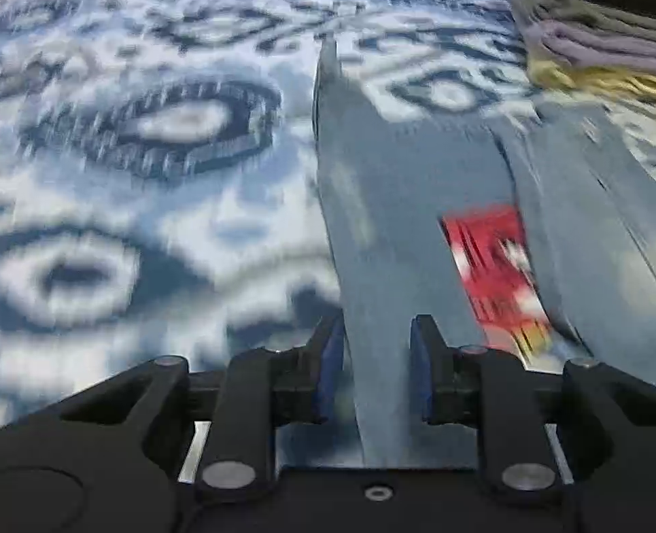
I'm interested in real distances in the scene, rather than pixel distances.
[request] Measure the point at <572, 321> to the point at <19, 105>, straight line.
[reply] 0.448 m
[request] How much is the distance from the point at <202, 369> to the point at <486, 310>?
[reply] 0.130 m
[request] Give me the depth of the point at <486, 310>.
[reply] 0.225 m
[request] Estimate how far from the lens the point at <612, 23> is.
[reply] 0.355 m
[request] Does the point at <202, 369> sit beyond the 0.1 m mark from the camera?
[reply] Yep
